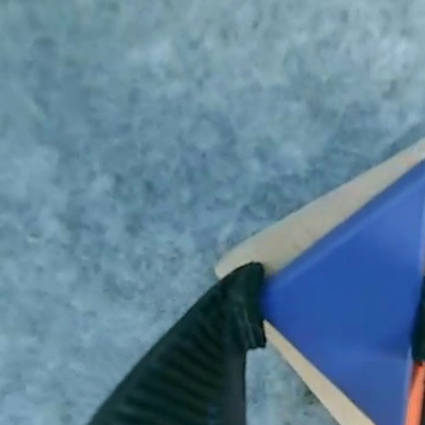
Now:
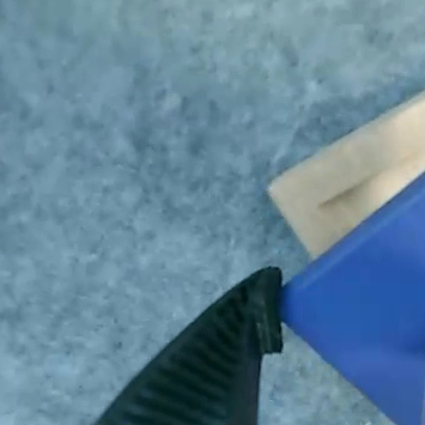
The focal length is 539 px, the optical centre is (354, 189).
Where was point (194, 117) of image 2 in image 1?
[130, 197]
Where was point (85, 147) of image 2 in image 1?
[16, 229]
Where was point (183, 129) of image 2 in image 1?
[119, 209]
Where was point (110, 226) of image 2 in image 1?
[50, 306]
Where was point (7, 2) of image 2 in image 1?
out of view
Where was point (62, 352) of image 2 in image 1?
out of view
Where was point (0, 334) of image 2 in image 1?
out of view
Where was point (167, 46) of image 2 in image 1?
[94, 125]
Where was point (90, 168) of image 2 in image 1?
[23, 249]
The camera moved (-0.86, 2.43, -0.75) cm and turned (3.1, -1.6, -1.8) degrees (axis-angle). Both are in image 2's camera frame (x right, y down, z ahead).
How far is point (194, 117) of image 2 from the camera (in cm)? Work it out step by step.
In image 1: (130, 197)
Lens distortion: small
Corrected for the turn = (130, 197) rotated by (-3.1, 1.6, 1.8) degrees = (146, 219)
Shift in y = 219 - 117 = 102 px
Pixels from centre = 219 - 189 = 30 px
Depth = (focal length * move down - pixels from centre * move ahead) / shift = (539 * 2.43 - 30 * (-0.75)) / 102 = (1309.77 - (-22.5)) / 102 = 1332.27 / 102 = 13.1 cm
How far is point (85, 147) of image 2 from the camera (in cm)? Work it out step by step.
In image 1: (16, 229)
Lens distortion: small
Corrected for the turn = (16, 229) rotated by (-3.1, 1.6, 1.8) degrees = (34, 247)
Shift in y = 247 - 147 = 100 px
Pixels from centre = 247 - 189 = 58 px
Depth = (focal length * move down - pixels from centre * move ahead) / shift = (539 * 2.43 - 58 * (-0.75)) / 100 = (1309.77 - (-43.5)) / 100 = 1353.27 / 100 = 13.5 cm
